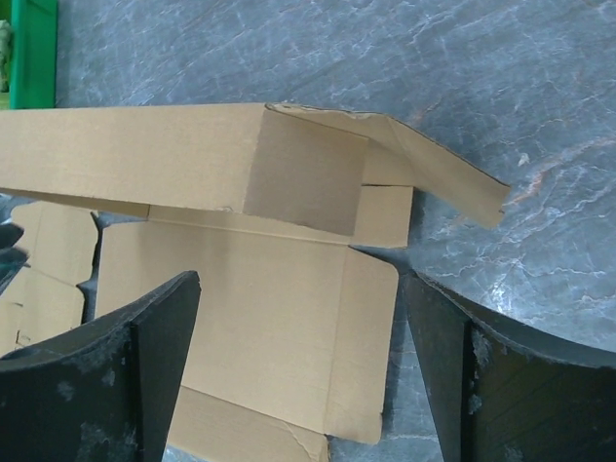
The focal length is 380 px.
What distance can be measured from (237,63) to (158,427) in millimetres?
399

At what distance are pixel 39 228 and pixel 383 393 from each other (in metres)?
0.514

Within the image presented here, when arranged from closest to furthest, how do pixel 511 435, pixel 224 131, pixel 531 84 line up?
1. pixel 511 435
2. pixel 224 131
3. pixel 531 84

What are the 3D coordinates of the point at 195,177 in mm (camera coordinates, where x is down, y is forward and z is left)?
(-29, 206, 61)

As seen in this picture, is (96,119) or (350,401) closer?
(96,119)

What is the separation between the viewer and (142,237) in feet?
1.513

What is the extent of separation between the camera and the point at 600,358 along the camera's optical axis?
6.6cm

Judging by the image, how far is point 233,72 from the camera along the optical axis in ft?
1.390

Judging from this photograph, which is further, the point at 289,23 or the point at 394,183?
the point at 289,23

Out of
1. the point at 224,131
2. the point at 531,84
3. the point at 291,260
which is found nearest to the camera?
the point at 224,131

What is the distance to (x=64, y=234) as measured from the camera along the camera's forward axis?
517 millimetres

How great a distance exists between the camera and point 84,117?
0.822 ft

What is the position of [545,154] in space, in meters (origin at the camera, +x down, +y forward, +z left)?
(-0.061, 0.303, -0.190)

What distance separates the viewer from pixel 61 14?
54.5 cm

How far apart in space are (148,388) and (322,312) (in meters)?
0.275

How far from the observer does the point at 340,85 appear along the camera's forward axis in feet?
1.226

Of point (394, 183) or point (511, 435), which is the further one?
point (394, 183)

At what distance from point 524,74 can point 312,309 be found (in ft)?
0.905

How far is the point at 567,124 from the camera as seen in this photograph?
298mm

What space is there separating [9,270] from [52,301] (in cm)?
30.4

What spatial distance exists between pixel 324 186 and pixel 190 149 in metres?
0.077

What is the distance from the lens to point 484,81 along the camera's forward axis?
323 mm

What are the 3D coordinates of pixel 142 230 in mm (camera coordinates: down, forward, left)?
(-1, 462, 201)
